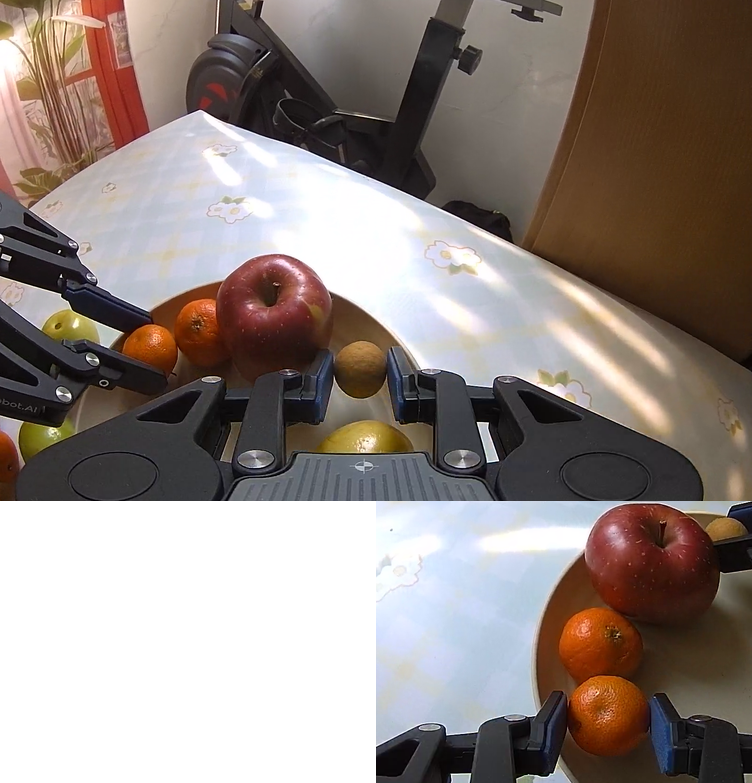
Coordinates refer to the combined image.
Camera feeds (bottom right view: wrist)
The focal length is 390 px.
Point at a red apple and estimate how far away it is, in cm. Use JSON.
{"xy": [653, 565], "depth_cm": 17.1}
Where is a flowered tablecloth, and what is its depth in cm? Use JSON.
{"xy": [379, 578], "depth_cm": 22.7}
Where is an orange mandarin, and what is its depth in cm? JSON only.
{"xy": [600, 644], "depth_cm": 17.4}
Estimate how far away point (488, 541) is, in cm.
24.9
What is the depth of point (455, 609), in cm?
21.9
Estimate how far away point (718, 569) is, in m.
0.19
